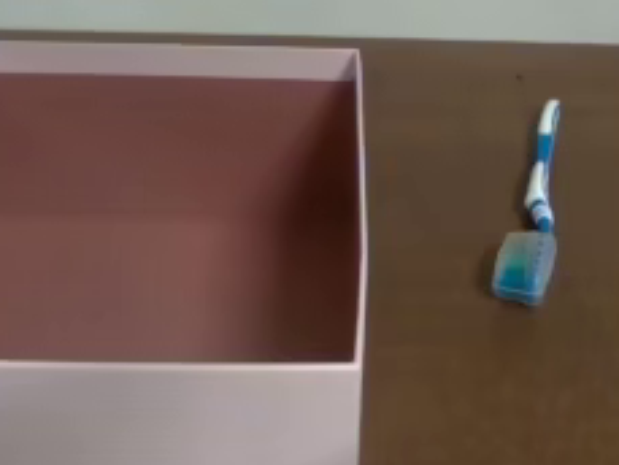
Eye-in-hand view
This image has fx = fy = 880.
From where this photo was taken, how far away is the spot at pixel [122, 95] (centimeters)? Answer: Maybe 38.6 centimeters.
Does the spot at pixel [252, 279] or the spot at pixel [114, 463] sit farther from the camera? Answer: I think the spot at pixel [252, 279].
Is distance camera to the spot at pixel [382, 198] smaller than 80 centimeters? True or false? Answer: True.
